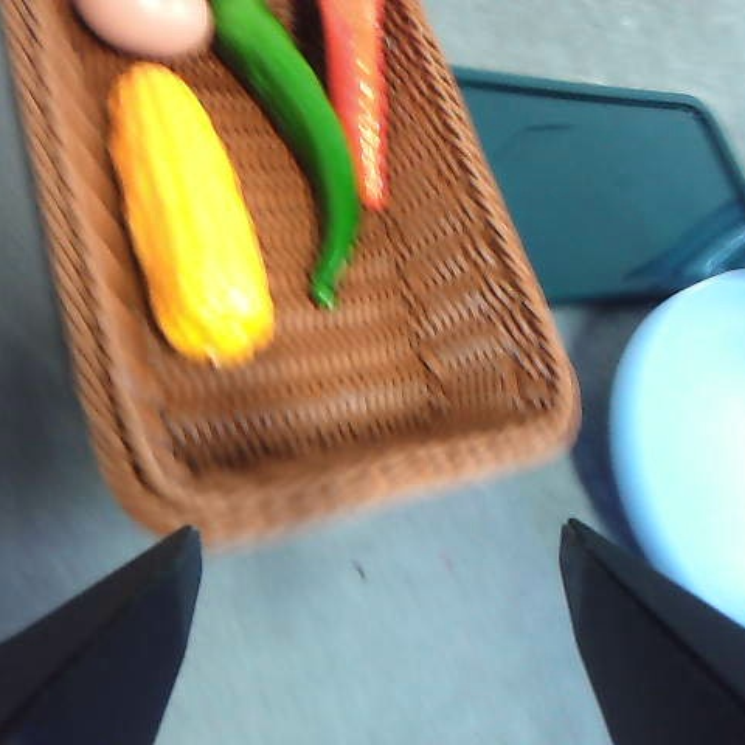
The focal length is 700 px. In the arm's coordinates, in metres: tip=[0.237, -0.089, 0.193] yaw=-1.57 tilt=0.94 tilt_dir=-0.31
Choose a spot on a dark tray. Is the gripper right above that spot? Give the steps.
Dark tray: at (598, 194)
Going straight down, the gripper lands at: (207, 668)
Offset right in the image ~ 0.217 m
Offset up in the image ~ 0.299 m
Image right, in the arm's axes = (cos(yaw), sin(yaw)) = (cos(-1.57), sin(-1.57)) = (0.001, -1.000)
Image up, in the arm's axes = (-sin(yaw), cos(yaw)) = (1.000, 0.001)
Move = offset right * image right + offset up * image up = 0.217 * (0.001, -1.000) + 0.299 * (1.000, 0.001) = (0.299, -0.217) m
New position = tip + move = (0.237, -0.089) + (0.299, -0.217) = (0.536, -0.306) m
Distance to move = sqrt(0.299**2 + (-0.217)**2) = 0.369 m
Lined up (within 0.02 m)? 0.369 >= 0.02, so no
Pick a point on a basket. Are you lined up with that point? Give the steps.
Basket: at (339, 405)
Going straight down, the gripper lands at: (207, 668)
Offset right in the image ~ 0.042 m
Offset up in the image ~ 0.110 m
Image right, in the arm's axes = (cos(yaw), sin(yaw)) = (cos(-1.57), sin(-1.57)) = (0.001, -1.000)
Image up, in the arm's axes = (-sin(yaw), cos(yaw)) = (1.000, 0.001)
Move = offset right * image right + offset up * image up = 0.042 * (0.001, -1.000) + 0.110 * (1.000, 0.001) = (0.110, -0.042) m
New position = tip + move = (0.237, -0.089) + (0.110, -0.042) = (0.347, -0.131) m
Distance to move = sqrt(0.110**2 + (-0.042)**2) = 0.118 m
Lined up (within 0.02 m)? 0.118 >= 0.02, so no
